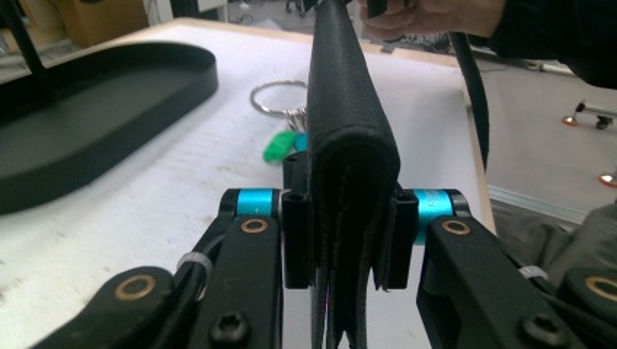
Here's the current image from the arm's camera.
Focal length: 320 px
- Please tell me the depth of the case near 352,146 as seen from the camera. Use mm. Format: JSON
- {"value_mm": 69}
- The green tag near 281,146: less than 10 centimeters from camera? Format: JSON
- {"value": false}
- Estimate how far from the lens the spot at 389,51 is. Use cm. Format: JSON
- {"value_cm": 57.4}
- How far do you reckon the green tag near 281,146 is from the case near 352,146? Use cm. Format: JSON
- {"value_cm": 21.4}
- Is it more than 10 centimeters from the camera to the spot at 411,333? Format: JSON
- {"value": true}
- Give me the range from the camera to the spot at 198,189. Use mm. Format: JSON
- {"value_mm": 239}
